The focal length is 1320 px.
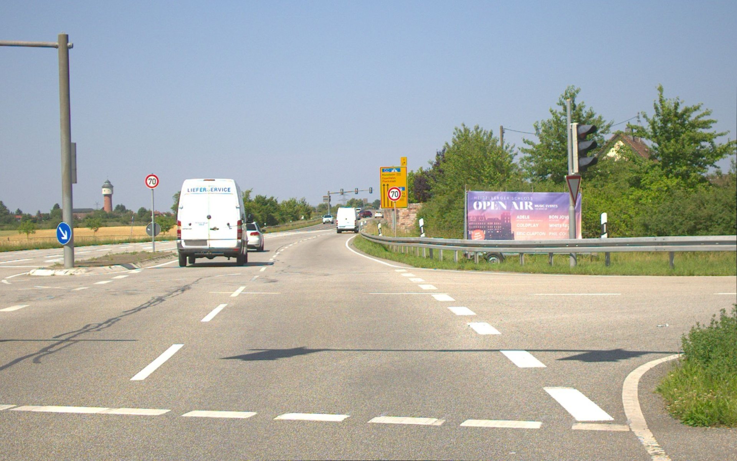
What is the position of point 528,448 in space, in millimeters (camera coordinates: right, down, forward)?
(1017, 1383, 8237)

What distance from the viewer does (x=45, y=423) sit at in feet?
30.4

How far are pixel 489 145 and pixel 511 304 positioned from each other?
185 feet

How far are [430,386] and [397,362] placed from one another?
178 centimetres

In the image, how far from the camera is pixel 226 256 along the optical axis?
39.6 metres

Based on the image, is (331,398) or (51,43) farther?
(51,43)

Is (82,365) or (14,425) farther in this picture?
(82,365)

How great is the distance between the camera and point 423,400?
402 inches

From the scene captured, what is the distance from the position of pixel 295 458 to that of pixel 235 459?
0.36 metres

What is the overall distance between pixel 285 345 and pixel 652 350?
392cm

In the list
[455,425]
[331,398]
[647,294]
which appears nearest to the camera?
[455,425]

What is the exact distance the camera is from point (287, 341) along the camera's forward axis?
48.6ft

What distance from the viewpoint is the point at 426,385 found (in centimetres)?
1093

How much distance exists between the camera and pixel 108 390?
10902mm

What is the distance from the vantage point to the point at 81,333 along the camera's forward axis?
16029 millimetres

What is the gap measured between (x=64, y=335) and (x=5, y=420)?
6.55 metres

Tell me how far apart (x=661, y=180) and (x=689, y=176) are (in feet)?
4.48

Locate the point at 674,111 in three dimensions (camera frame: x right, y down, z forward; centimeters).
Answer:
(1114, -409, 4748)

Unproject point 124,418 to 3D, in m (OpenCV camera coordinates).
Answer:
(-1.75, 1.39, 9.53)

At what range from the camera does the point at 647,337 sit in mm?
14903

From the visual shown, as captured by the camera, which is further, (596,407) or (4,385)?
(4,385)

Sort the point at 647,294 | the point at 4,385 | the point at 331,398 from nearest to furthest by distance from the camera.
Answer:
1. the point at 331,398
2. the point at 4,385
3. the point at 647,294

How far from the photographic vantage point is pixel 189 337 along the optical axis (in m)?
15.4
